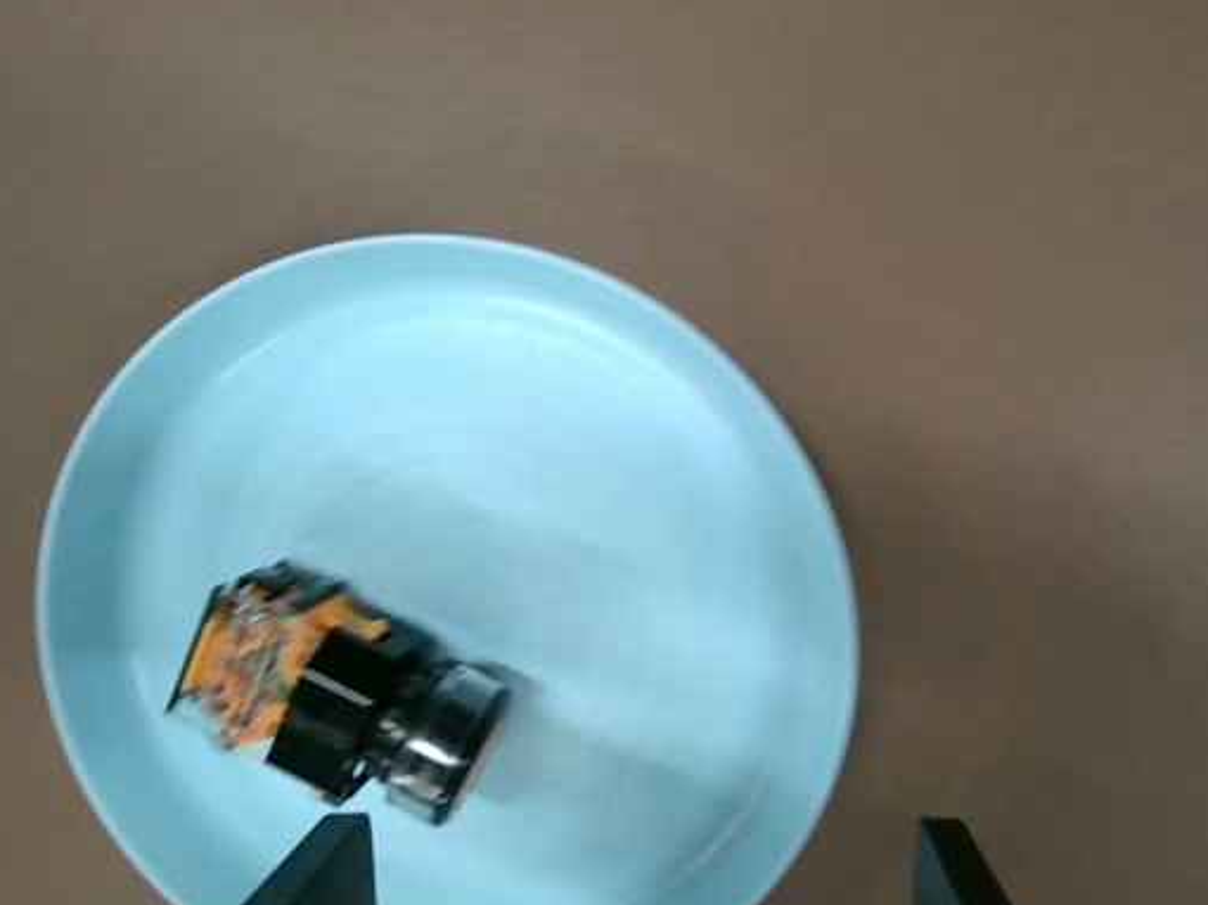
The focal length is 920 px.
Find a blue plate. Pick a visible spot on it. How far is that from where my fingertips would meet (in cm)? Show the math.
Where the fingertips would meet: at (643, 866), depth ~ 16.4 cm
Blue plate: at (460, 425), depth ~ 21.2 cm
Ahead = object depth - fingertip depth = 21.2 - 16.4 = 4.8 cm
Right of the fingertips ~ -4.5 cm
Down from the fingertips ~ -8.4 cm
Straight-line distance = sqrt(ahead**2 + right**2 + down**2) = sqrt(4.8**2 + (-4.5)**2 + (-8.4)**2) = 10.7 cm
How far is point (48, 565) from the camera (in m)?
0.206
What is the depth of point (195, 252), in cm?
21.1
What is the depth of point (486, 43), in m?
0.200
